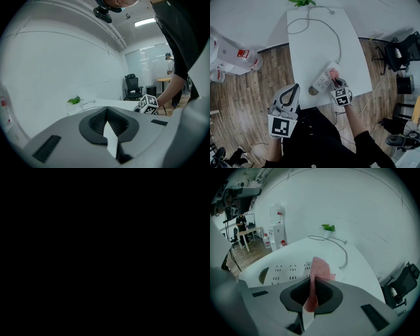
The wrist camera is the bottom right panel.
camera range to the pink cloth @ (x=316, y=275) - 4 inches
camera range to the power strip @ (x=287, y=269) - 5 inches
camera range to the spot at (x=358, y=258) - 13 inches
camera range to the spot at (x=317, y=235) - 28 inches
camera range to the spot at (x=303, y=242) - 16 inches
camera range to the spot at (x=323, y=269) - 5 inches
